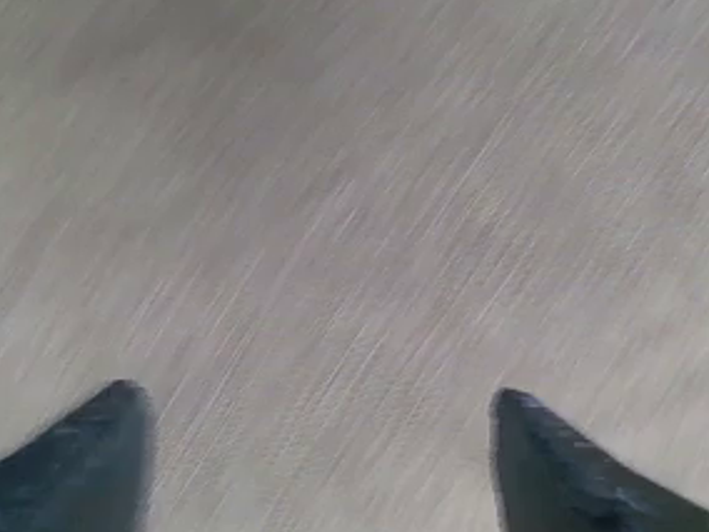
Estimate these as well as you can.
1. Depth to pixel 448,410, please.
That's 0.241 m.
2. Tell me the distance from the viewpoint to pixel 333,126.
Its depth is about 0.197 m.
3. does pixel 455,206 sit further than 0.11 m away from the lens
Yes
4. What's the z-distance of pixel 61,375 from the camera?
Somewhere near 0.208 m.
